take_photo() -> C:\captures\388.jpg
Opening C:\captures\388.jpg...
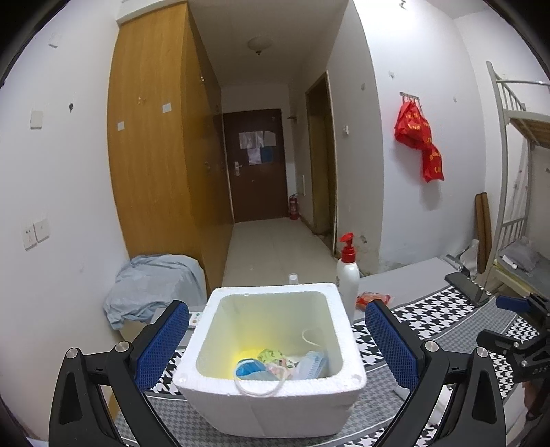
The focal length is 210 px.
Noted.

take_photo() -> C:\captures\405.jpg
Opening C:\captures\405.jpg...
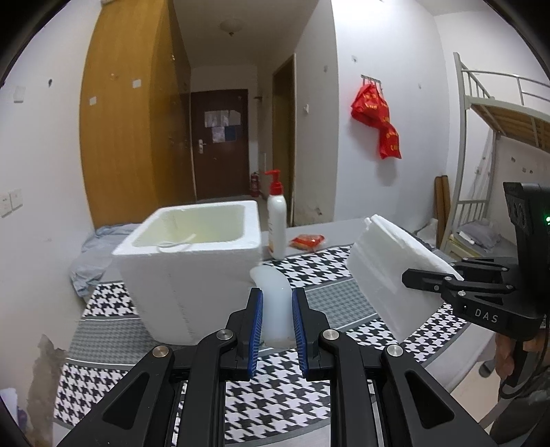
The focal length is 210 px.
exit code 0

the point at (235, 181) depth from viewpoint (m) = 3.81
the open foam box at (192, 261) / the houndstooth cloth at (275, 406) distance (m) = 0.19
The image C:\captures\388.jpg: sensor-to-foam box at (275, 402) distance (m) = 0.14
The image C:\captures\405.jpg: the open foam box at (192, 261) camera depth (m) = 0.20
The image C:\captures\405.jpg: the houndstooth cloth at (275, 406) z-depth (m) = 0.19
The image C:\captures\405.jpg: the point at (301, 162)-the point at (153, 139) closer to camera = point at (153, 139)
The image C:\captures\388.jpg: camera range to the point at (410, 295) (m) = 0.46
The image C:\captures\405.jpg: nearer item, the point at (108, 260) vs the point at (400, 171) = point at (108, 260)
